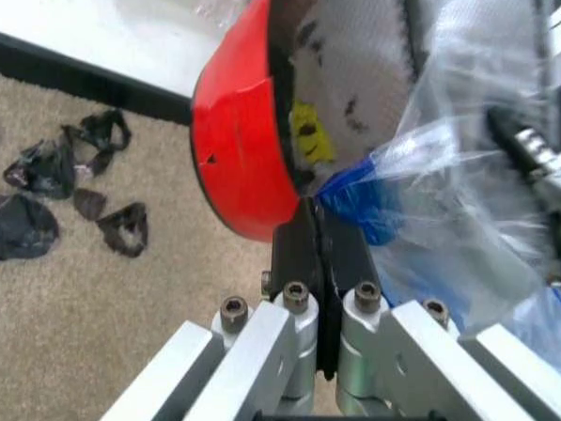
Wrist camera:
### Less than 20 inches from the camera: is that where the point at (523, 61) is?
yes

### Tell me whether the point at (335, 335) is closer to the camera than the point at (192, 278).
yes

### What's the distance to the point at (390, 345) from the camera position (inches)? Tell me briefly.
About 3.1 inches.

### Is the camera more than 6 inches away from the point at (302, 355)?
no

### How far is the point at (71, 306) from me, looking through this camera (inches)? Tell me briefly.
14.2 inches, roughly.

